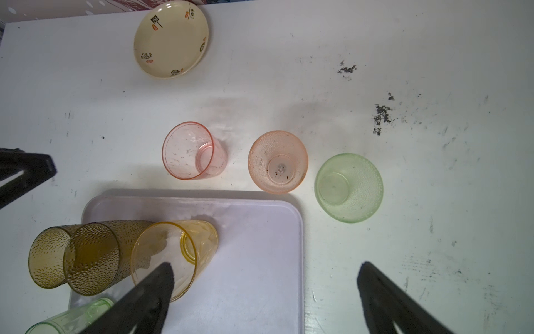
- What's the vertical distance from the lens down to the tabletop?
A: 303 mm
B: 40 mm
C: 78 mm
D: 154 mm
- A
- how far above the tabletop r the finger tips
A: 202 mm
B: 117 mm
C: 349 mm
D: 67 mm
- A
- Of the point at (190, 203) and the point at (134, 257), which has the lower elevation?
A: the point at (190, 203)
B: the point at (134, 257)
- A
